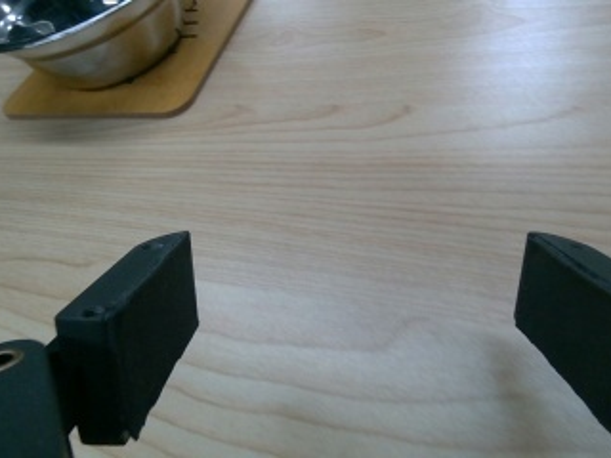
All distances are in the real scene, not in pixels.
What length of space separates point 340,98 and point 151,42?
113 millimetres

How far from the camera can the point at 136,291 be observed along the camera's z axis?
7.1 centimetres

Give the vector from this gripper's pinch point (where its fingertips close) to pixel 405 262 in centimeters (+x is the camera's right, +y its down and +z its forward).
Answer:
(2.1, 0.5, 3.0)

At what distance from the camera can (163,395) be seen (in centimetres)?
13.8

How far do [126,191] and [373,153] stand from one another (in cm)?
11.6

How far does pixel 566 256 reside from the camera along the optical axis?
7.9cm

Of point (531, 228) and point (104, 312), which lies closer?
point (104, 312)

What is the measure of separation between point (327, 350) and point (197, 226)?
7.8 centimetres

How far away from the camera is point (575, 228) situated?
0.133 metres

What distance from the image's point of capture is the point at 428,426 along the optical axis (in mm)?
113

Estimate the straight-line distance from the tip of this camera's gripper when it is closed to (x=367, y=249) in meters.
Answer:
0.038

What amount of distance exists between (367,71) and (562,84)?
0.283 feet

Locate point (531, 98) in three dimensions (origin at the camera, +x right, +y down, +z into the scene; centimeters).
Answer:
(9.4, -5.4, 16.8)

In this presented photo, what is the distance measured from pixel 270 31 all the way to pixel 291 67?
43 mm

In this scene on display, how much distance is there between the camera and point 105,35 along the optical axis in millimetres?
203

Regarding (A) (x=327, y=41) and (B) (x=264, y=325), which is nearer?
(B) (x=264, y=325)

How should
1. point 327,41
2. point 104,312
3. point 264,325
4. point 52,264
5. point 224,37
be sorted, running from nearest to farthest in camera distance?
point 104,312 → point 264,325 → point 52,264 → point 327,41 → point 224,37

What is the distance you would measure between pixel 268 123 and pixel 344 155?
0.046m

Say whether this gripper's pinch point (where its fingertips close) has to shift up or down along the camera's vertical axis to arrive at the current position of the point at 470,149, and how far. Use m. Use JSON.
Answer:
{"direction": "up", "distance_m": 0.038}

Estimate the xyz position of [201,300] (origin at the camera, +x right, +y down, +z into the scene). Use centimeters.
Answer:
(-3.8, 2.6, 15.5)

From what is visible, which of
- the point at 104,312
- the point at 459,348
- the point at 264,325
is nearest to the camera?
the point at 104,312

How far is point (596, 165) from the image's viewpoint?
0.143 meters

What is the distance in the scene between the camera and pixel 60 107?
9.89 inches

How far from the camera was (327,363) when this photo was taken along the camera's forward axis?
5.11 inches

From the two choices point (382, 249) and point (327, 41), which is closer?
point (382, 249)

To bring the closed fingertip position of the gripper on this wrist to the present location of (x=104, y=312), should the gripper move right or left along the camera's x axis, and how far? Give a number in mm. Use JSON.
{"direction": "left", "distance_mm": 44}

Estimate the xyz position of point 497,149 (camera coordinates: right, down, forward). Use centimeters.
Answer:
(7.5, -3.1, 15.8)
